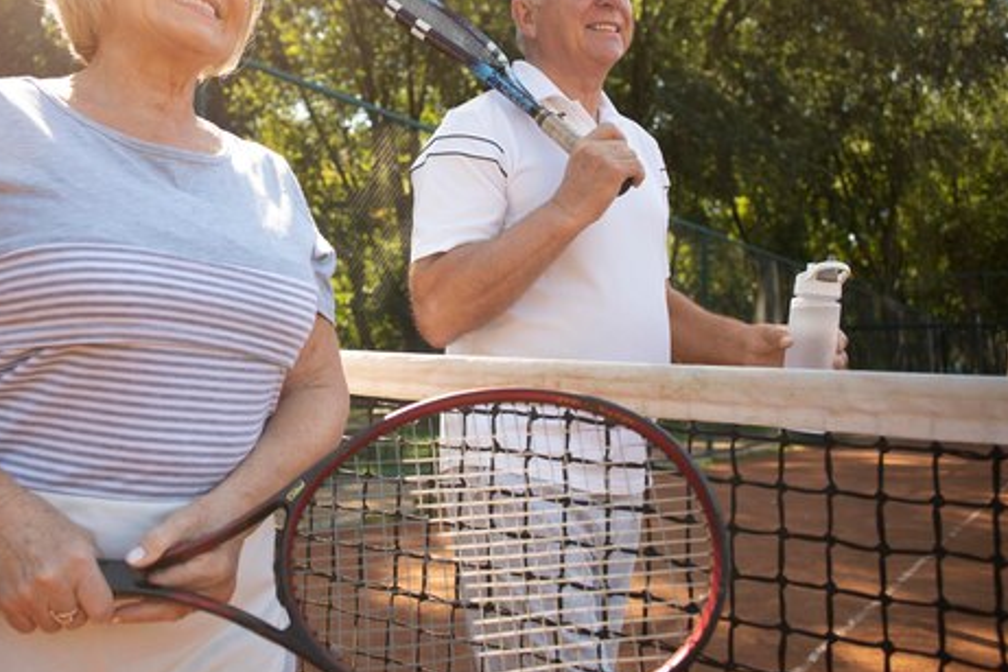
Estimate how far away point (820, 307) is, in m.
2.16
